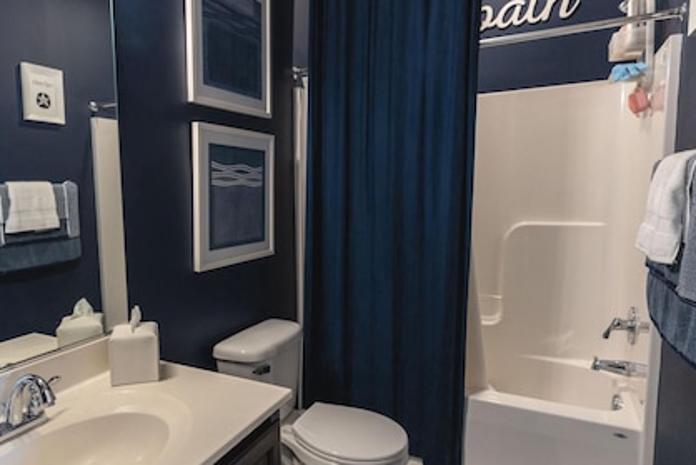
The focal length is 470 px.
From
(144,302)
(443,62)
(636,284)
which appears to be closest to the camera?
(144,302)

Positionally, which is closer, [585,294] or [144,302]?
[144,302]

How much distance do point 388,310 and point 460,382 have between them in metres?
0.43

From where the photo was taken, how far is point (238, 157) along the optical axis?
1896 millimetres

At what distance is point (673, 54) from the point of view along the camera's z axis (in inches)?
73.4

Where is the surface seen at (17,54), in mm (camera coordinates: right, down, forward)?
(-809, -437, 1040)

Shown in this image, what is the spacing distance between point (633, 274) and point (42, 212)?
103 inches

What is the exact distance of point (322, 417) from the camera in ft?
6.02

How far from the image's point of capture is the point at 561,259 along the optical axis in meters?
2.77

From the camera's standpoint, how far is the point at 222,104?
5.74 ft

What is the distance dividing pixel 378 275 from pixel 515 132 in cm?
125

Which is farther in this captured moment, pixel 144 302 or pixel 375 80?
pixel 375 80

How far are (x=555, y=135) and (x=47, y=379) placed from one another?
262 centimetres

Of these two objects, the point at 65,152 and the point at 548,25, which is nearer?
the point at 65,152

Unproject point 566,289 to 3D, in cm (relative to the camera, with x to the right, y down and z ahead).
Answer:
(115, 31, 276)

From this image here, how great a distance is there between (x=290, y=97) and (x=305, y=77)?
0.12 m

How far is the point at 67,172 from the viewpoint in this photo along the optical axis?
3.85ft

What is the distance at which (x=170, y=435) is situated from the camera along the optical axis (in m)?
1.02

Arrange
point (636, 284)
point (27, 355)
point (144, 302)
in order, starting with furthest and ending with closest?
1. point (636, 284)
2. point (144, 302)
3. point (27, 355)

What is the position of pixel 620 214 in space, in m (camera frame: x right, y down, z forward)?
(1.35, -0.09, 2.65)

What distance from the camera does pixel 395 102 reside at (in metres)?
2.07

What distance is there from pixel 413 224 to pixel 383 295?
34cm

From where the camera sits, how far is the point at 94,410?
1.09 m
